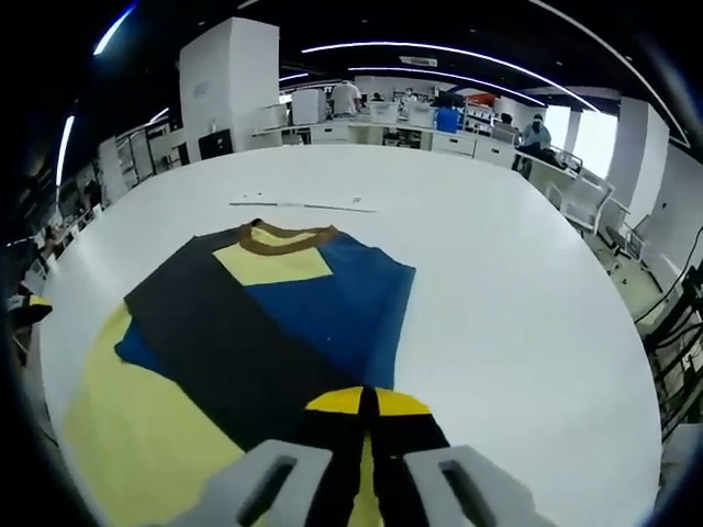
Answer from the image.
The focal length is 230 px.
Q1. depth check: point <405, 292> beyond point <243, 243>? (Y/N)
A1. N

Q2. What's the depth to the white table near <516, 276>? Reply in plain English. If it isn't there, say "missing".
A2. Maybe 23.3 centimetres.

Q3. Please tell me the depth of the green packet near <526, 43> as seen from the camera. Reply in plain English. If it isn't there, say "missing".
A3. missing

